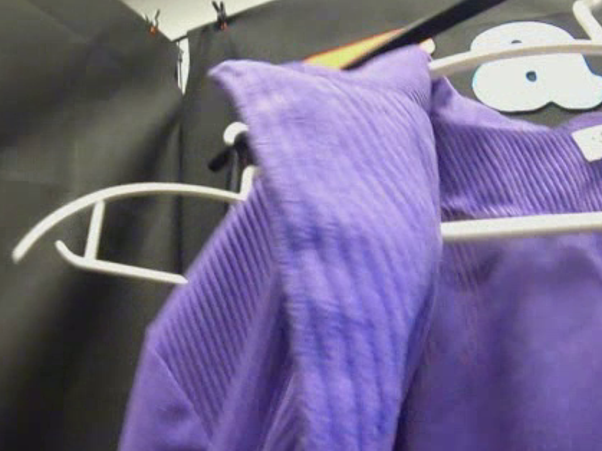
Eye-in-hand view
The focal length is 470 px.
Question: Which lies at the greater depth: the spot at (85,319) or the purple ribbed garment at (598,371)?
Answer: Probably the spot at (85,319).

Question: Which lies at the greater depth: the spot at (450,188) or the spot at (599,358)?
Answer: Probably the spot at (450,188).

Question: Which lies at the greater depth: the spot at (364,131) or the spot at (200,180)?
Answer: Probably the spot at (200,180).

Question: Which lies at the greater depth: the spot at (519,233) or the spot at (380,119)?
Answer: Probably the spot at (519,233).

